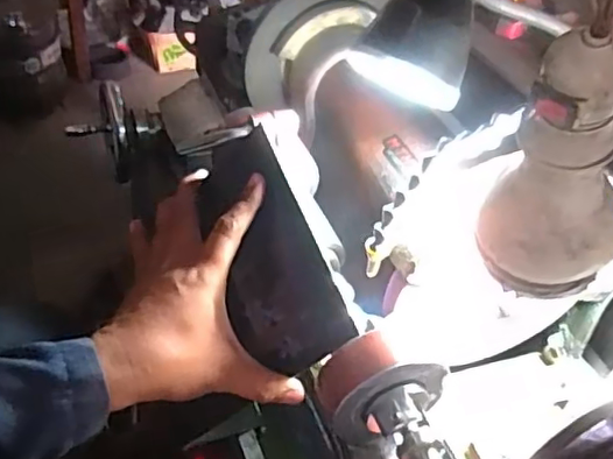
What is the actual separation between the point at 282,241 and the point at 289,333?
0.212 ft

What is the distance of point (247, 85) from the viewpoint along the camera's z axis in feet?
2.485

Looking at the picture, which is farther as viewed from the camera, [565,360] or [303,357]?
[565,360]

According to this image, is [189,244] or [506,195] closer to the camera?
[506,195]

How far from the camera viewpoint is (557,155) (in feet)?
0.990

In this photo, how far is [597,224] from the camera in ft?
1.117

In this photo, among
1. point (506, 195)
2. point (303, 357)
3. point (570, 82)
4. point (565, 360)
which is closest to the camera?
point (570, 82)

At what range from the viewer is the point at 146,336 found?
1.360 ft

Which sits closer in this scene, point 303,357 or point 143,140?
point 303,357

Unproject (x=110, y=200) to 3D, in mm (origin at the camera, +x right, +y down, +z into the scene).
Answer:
(-485, -68, 1593)

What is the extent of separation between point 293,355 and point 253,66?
1.313 ft

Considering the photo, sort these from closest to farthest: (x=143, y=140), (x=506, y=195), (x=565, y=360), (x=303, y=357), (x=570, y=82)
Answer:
(x=570, y=82)
(x=506, y=195)
(x=303, y=357)
(x=565, y=360)
(x=143, y=140)

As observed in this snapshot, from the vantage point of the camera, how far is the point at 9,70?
5.580 feet

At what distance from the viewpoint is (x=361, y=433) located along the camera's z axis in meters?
0.450

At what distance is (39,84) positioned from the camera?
1723 mm

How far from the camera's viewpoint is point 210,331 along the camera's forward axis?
43.2 cm

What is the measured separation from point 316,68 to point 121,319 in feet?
1.269

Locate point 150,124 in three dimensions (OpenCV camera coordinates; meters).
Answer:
(-0.212, -0.140, 0.881)

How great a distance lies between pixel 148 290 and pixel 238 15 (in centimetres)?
45.7

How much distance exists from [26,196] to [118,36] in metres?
0.728

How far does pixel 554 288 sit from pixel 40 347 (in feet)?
1.012

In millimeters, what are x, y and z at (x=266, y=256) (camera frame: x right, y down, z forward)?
(-31, 20, 476)

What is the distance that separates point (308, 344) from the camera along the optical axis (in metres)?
0.448
